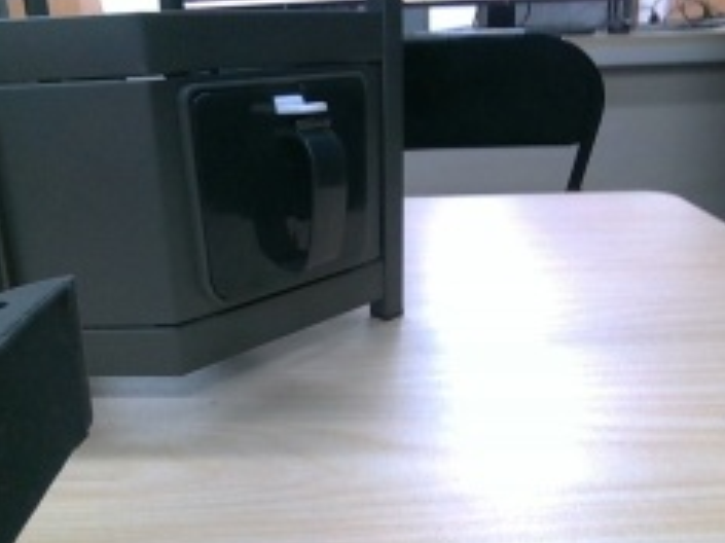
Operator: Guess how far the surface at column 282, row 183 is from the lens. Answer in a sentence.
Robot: The estimated depth of the surface at column 282, row 183 from the camera is 20.2 centimetres.
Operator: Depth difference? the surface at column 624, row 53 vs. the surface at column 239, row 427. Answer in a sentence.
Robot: Compared with the surface at column 239, row 427, the surface at column 624, row 53 is farther from the lens by 133.5 centimetres.
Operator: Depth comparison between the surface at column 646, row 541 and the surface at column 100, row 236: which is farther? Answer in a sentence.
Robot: When the surface at column 646, row 541 and the surface at column 100, row 236 are compared by camera distance, the farther is the surface at column 100, row 236.
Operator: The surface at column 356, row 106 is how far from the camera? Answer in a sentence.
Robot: From where the picture was taken, the surface at column 356, row 106 is about 21.8 centimetres away.
